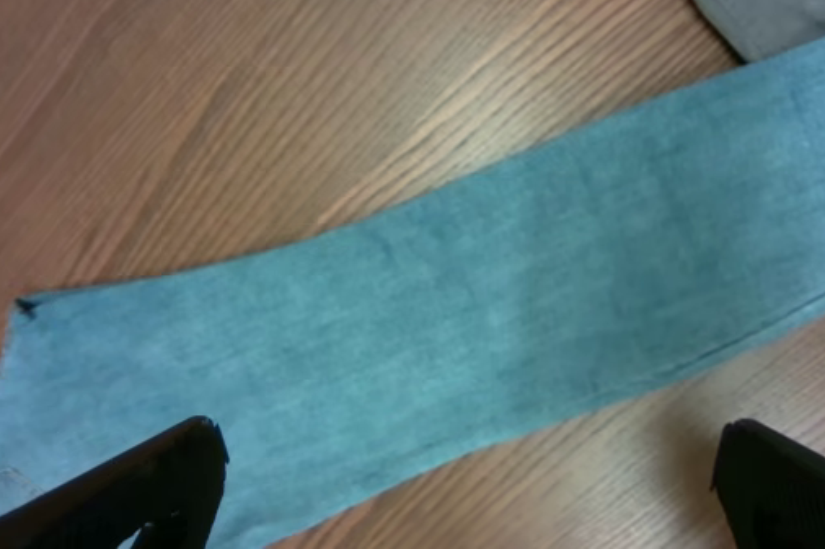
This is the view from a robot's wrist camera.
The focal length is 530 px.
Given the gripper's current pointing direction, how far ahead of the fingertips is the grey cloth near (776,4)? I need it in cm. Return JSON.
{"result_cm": 25.3}
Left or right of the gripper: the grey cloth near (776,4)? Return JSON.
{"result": "right"}
